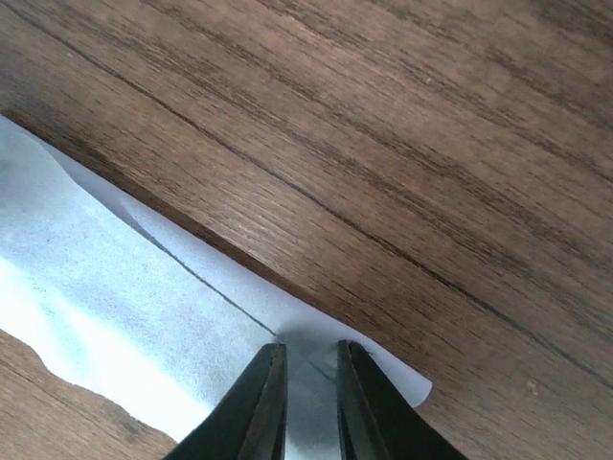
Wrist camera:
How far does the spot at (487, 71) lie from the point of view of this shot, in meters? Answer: roughly 0.078m
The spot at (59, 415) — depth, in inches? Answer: roughly 4.7in
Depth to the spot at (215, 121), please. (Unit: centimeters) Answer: roughly 9.0cm
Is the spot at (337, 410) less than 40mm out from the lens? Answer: no
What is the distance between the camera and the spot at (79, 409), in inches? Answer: roughly 4.6in
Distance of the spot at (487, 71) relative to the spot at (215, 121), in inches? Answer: roughly 2.4in
